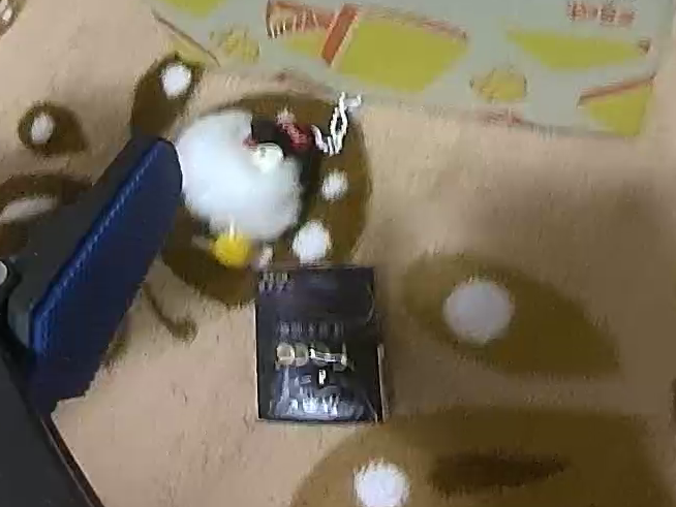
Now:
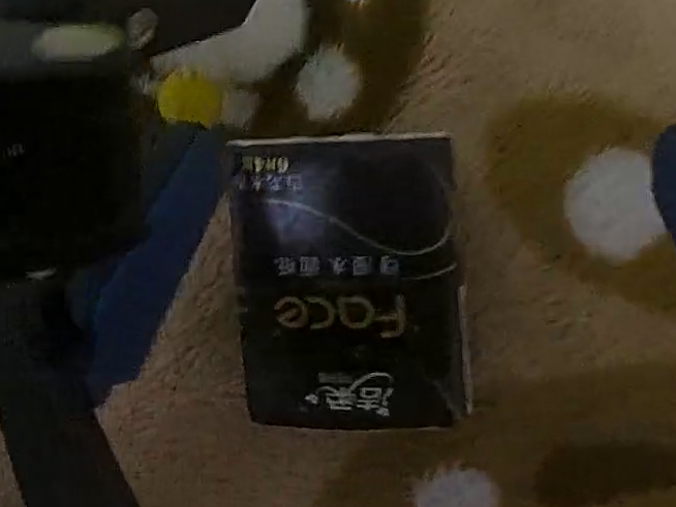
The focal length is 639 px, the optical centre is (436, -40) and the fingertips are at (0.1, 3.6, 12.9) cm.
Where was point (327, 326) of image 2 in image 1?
[305, 363]
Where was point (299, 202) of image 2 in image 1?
[291, 297]
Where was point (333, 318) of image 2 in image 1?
[308, 358]
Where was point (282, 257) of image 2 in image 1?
[282, 325]
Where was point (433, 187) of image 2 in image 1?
[364, 292]
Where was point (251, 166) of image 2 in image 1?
[267, 278]
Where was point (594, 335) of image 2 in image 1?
[463, 384]
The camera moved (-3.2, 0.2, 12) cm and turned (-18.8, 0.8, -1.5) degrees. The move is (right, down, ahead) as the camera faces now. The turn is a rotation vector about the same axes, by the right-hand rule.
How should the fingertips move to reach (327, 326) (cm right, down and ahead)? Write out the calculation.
Same point in image 1: (305, 363)
Lens distortion: too large to triangulate
Depth ≈ 11.0 cm
Right of the camera ≈ -2.2 cm
Down from the camera ≈ 7.3 cm
Offset = (right, down, depth) − fingertips = (-2.2, 7.3, 11.0) − (0.1, 3.6, 12.9) = (-2.3, 3.7, -1.9) cm
Is that point where the fingertips would close? no
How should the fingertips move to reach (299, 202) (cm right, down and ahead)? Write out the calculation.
Same point in image 1: (291, 297)
Lens distortion: too large to triangulate
Depth ≈ 11.8 cm
Right of the camera ≈ -2.7 cm
Down from the camera ≈ 4.8 cm
Offset = (right, down, depth) − fingertips = (-2.7, 4.8, 11.8) − (0.1, 3.6, 12.9) = (-2.8, 1.2, -1.1) cm
Is that point where the fingertips would close? maybe
